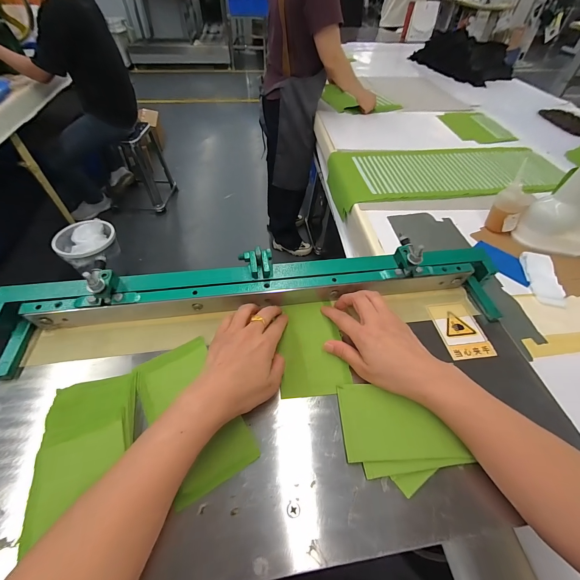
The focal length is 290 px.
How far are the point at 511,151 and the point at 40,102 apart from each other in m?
2.095

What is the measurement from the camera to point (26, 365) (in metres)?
0.350

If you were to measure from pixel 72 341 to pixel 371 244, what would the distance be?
0.608 metres

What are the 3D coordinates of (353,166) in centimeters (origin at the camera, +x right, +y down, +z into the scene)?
(20.2, -39.3, 93.1)

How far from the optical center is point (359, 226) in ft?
2.534

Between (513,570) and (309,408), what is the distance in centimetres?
32.6

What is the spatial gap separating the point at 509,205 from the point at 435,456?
671mm

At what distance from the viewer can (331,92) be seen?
1.289 metres

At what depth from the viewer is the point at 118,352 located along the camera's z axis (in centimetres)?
37.1

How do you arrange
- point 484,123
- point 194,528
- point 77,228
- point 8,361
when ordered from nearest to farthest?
point 194,528
point 8,361
point 484,123
point 77,228

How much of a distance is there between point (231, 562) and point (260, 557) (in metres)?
0.024

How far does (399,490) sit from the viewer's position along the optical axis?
278mm

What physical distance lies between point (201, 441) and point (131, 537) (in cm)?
7.7

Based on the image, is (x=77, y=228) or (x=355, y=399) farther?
(x=77, y=228)

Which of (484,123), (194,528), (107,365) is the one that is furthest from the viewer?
(484,123)

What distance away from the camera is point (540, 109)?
4.523 ft

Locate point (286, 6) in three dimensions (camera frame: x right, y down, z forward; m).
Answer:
(-0.011, -0.940, 0.966)

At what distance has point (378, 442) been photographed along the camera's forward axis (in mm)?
299

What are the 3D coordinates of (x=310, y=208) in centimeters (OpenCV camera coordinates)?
(13.1, -53.1, 188.9)

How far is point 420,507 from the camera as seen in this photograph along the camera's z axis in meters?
0.272

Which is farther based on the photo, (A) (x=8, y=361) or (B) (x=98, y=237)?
(B) (x=98, y=237)

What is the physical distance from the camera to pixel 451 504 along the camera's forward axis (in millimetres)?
273

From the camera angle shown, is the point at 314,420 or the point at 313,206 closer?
the point at 314,420
